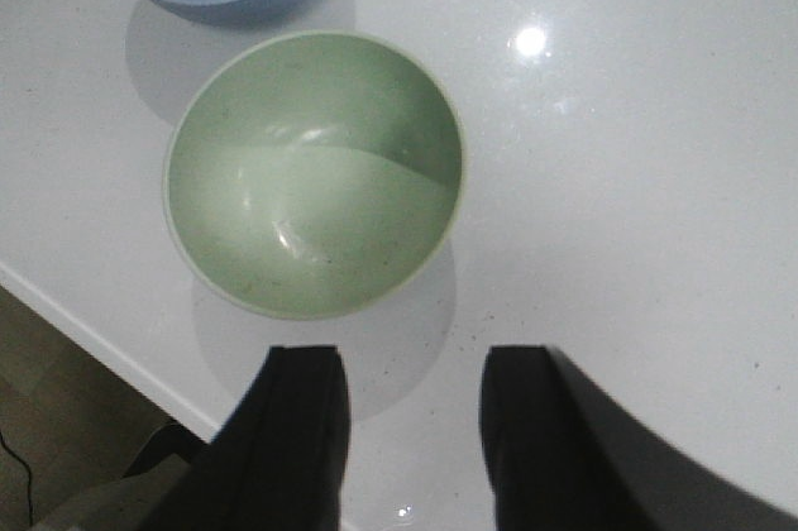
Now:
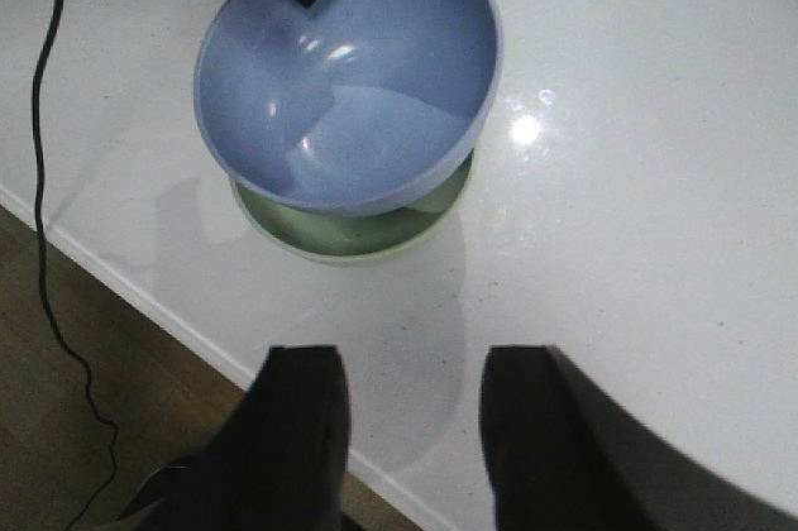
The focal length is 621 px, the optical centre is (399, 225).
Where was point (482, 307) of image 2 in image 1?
[476, 346]
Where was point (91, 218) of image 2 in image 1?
[26, 245]
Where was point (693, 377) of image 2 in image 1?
[719, 427]
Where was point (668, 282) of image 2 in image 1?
[692, 312]
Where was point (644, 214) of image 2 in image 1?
[665, 228]
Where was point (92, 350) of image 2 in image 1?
hidden
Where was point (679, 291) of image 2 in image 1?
[705, 323]
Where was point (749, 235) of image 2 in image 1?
[788, 253]
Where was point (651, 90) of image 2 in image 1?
[676, 70]
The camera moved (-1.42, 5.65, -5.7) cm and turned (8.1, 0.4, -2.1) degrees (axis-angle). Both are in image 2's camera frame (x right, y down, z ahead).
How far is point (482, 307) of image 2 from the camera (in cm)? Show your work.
Same point in image 1: (476, 346)
Lens distortion: small
With the camera's turn undone = (476, 346) rotated by (-8.1, -0.4, 2.1) degrees = (468, 443)
Shift in y = 443 - 307 = 136 px
Pixels from centre = 443 - 225 = 218 px
Depth = (focal length × move down - pixels from centre × move ahead) / shift = (621 × 5.65 - 218 × (-5.7)) / 136 = (3508.65 - (-1242.6)) / 136 = 4751.25 / 136 = 34.9 cm
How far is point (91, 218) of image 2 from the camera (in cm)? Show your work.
Same point in image 1: (26, 245)
Lens distortion: small
With the camera's turn undone = (26, 245) rotated by (-8.1, -0.4, 2.1) degrees = (13, 320)
Shift in y = 320 - 218 = 102 px
Pixels from centre = 320 - 225 = 95 px
Depth = (focal length × move down - pixels from centre × move ahead) / shift = (621 × 5.65 - 95 × (-5.7)) / 102 = (3508.65 - (-541.5)) / 102 = 4050.15 / 102 = 39.7 cm
